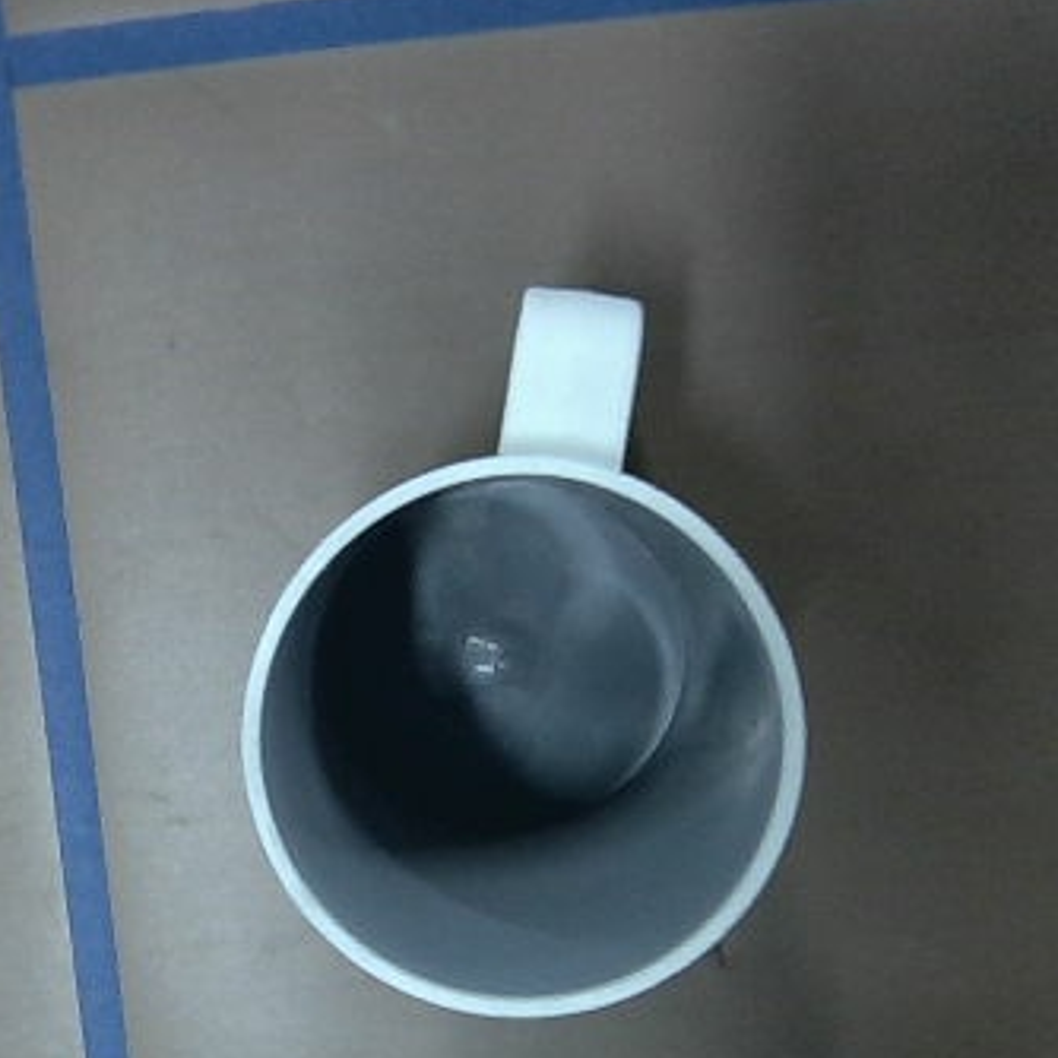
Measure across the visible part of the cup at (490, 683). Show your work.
Actual span ≈ 8.0 cm
Opposite edges: (249, 791), (746, 569)
Apparent span = √((746 - 249)² + (791 - 569)²) = 544 px
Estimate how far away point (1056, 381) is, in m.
0.289
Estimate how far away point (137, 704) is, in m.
0.320
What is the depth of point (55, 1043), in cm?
33.9
